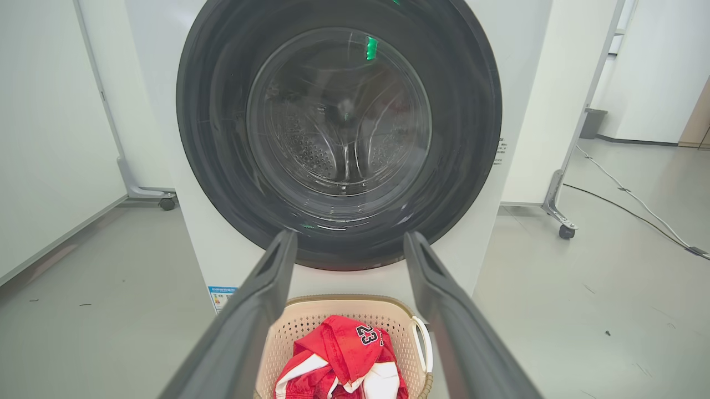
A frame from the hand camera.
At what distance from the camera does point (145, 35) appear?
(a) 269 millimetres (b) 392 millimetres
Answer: b
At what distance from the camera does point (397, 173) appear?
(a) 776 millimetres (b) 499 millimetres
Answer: b
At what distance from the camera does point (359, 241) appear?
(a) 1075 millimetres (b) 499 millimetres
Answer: b
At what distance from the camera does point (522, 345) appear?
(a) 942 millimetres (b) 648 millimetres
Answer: b
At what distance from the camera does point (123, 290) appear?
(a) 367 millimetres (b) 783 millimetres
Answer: b
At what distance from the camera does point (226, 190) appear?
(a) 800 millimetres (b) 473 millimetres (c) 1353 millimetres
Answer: b
